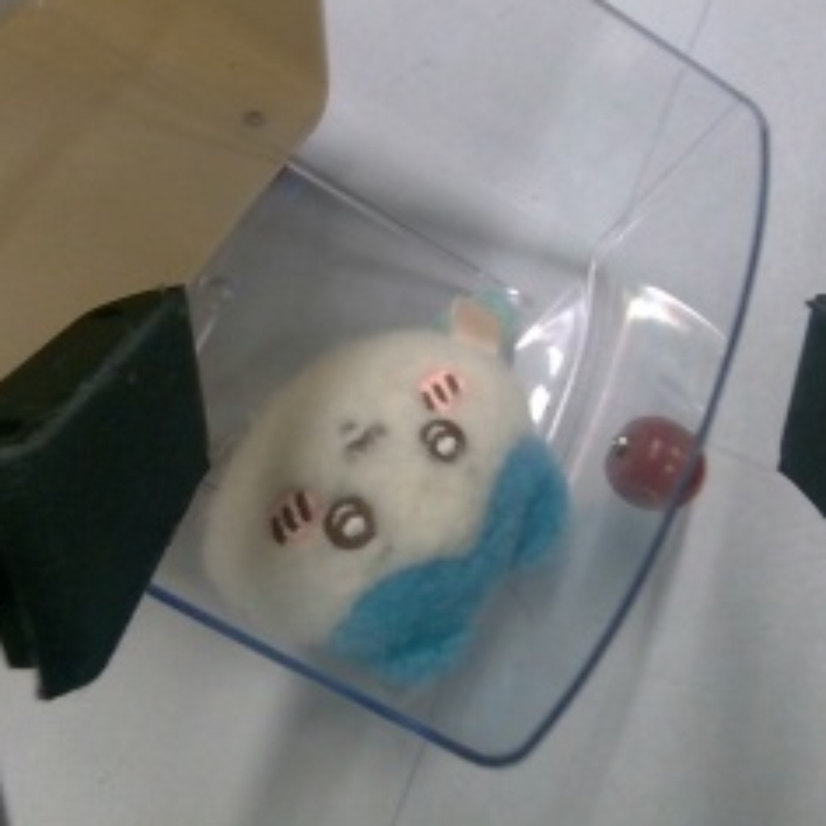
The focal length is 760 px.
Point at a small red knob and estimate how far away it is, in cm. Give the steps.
Pixel: (652, 460)
Opposite edges: (607, 463), (701, 463)
Size in pixels = 701 - 607 = 94 px
Real size ≈ 1.7 cm
Distance = focal length * real size / size in pixels = 760 * 1.7 / 94 = 13.7 cm
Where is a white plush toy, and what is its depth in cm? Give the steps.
Pixel: (376, 495)
Opposite edges: (268, 630), (510, 368)
Size in pixels = sqrt((510 - 268)^2 + (630 - 368)^2) = 357 px
Real size ≈ 6.3 cm
Distance = focal length * real size / size in pixels = 760 * 6.3 / 357 = 13.4 cm
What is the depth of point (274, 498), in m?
0.13
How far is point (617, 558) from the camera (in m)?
0.16
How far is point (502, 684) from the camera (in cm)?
15.2
